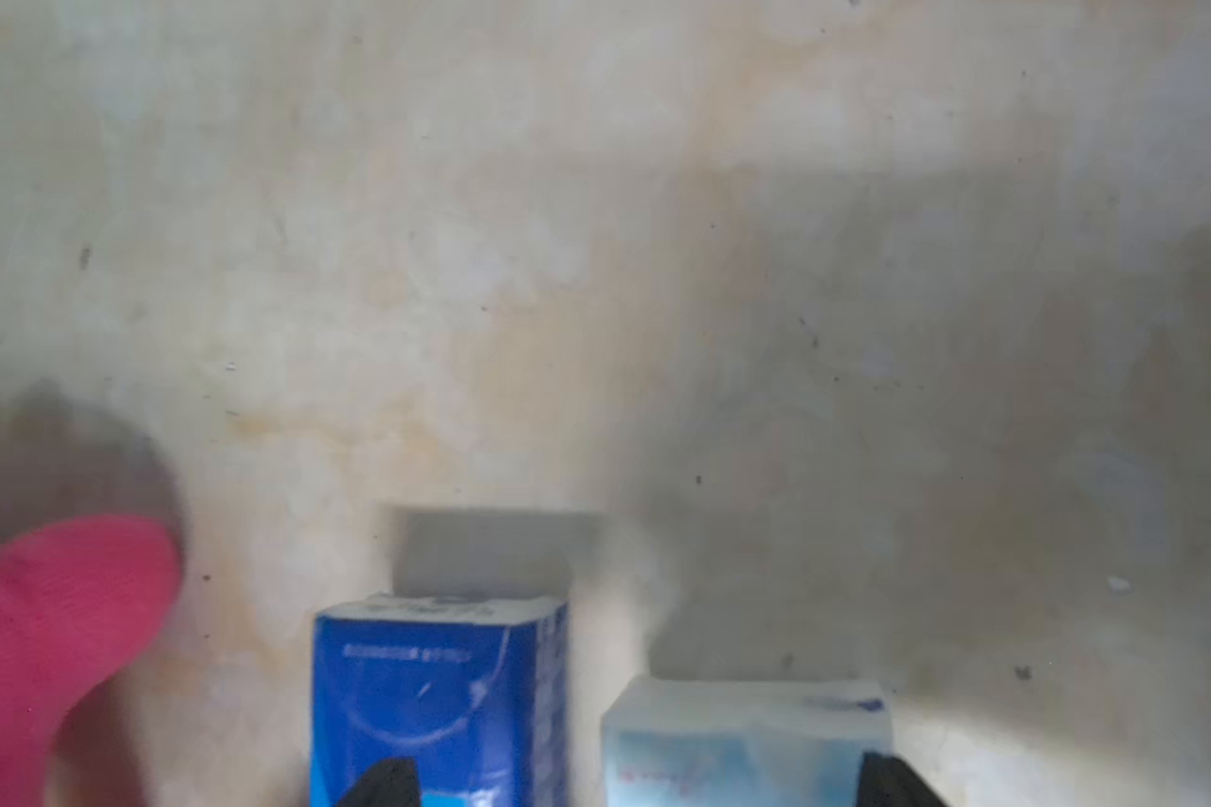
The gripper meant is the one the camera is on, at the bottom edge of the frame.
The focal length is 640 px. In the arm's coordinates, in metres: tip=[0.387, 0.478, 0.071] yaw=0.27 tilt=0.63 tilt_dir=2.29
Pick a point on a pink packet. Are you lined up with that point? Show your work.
Pink packet: at (745, 791)
Where the gripper would land if lowered vertically: (643, 753)
Gap right in the image ≈ 0.018 m
Gap up in the image ≈ -0.004 m
Image right, in the arm's axes = (cos(yaw), sin(yaw)) = (cos(0.27), sin(0.27)) = (0.964, 0.267)
Image up, in the arm's axes = (-sin(yaw), cos(yaw)) = (-0.267, 0.964)
Move = gap right × image right + gap up × image up = 0.018 × (0.964, 0.267) + (-0.004) × (-0.267, 0.964) = (0.018, 0.001) m
Goal = tip + move = (0.387, 0.478) + (0.018, 0.001) = (0.405, 0.479) m
Distance to move = √(0.018² + 0.001²) = 0.018 m
Lined up (within 0.02 m)? 0.018 < 0.02, so yes
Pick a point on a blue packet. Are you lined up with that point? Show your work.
Blue packet: at (437, 714)
Where the gripper would land if lowered vertically: (643, 753)
Gap right in the image ≈ -0.042 m
Gap up in the image ≈ 0.002 m
Image right, in the arm's axes = (cos(yaw), sin(yaw)) = (cos(0.27), sin(0.27)) = (0.964, 0.267)
Image up, in the arm's axes = (-sin(yaw), cos(yaw)) = (-0.267, 0.964)
Move = gap right × image right + gap up × image up = -0.042 × (0.964, 0.267) + 0.002 × (-0.267, 0.964) = (-0.041, -0.009) m
Goal = tip + move = (0.387, 0.478) + (-0.041, -0.009) = (0.346, 0.469) m
Distance to move = √((-0.041)² + (-0.009)²) = 0.042 m
Lined up (within 0.02 m)? 0.042 ≥ 0.02, so no
